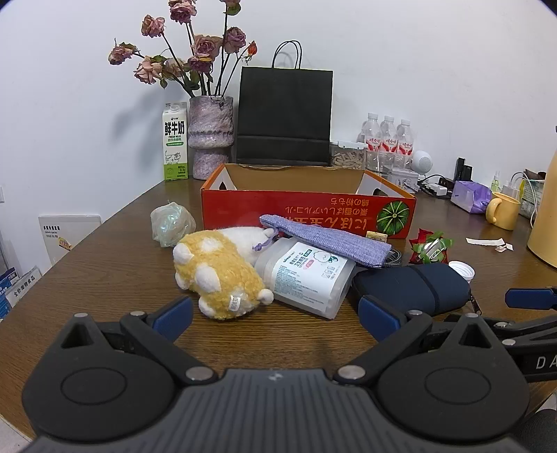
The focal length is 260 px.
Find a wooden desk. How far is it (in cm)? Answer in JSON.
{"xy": [104, 272], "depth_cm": 27.5}
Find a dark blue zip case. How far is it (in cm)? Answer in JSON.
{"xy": [411, 286], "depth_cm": 22.6}
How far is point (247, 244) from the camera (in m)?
0.271
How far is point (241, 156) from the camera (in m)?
0.692
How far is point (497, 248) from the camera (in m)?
0.370
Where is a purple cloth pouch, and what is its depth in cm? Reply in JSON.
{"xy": [324, 237], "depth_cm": 26.4}
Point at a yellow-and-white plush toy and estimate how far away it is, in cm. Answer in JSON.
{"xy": [219, 275], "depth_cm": 19.9}
